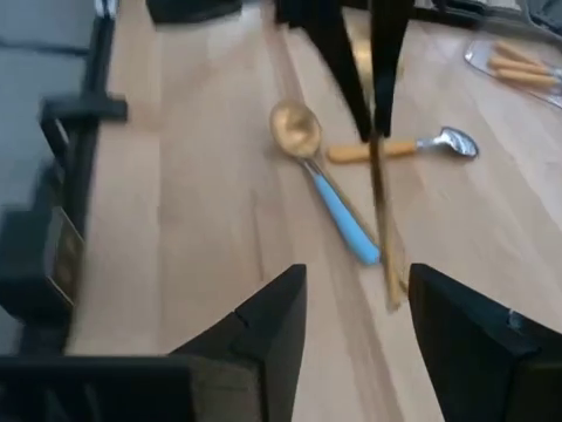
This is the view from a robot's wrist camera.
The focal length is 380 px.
**What's the distance to the spot at pixel x=409, y=339 from the camera position? Answer in a sentence.**
I'd say 25.2 centimetres.

**Estimate the distance that separates the spot at pixel x=409, y=339 and the blue-handled spoon @ x=342, y=217. Answer in a sentence.**
I get 10.4 centimetres.

**the blue-handled spoon @ x=342, y=217 further from lens than the spot at pixel x=423, y=186**
no

**Tell me how far into the scene the spot at pixel x=450, y=163 sits, measured from the camera. Tell me briefly.**
37.8 centimetres, roughly.

**Which has the lower depth value, the spot at pixel x=422, y=21 or the spot at pixel x=267, y=89? Tell me briefly.**
the spot at pixel x=267, y=89

